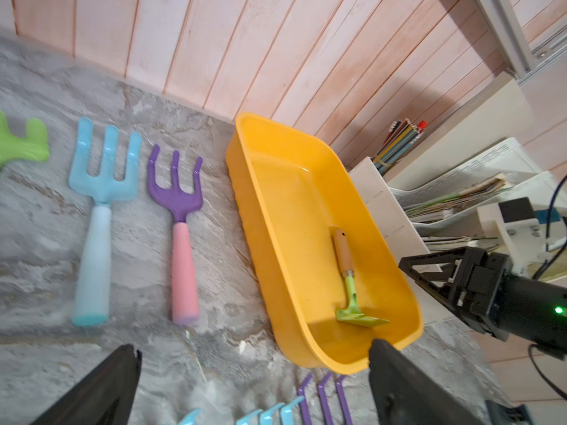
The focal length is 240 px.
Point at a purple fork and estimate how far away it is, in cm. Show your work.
Location: (183, 203)
Edges: (174, 150), (176, 323)
Size in pixels = sqrt((176 - 174)^2 + (323 - 150)^2) = 173 px
Real size: about 20.5 cm
Depth = focal length * real size / size in pixels = 240 * 20.5 / 173 = 28.4 cm
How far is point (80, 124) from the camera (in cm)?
26.7
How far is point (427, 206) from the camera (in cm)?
47.3
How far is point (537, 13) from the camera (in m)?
0.475
